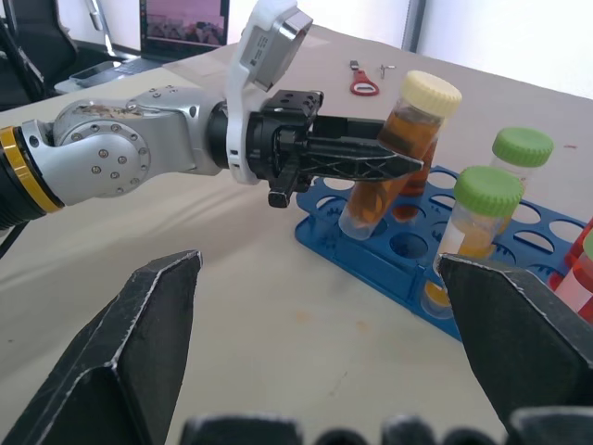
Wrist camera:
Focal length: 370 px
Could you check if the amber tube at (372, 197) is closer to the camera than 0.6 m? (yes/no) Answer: yes
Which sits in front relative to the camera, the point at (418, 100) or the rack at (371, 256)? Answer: the point at (418, 100)
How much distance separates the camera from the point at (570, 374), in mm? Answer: roughly 59 mm
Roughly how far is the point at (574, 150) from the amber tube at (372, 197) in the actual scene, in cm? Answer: roughly 35.6 cm
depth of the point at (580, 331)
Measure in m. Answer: roughly 0.061 m
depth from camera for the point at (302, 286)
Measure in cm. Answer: roughly 29.5 cm
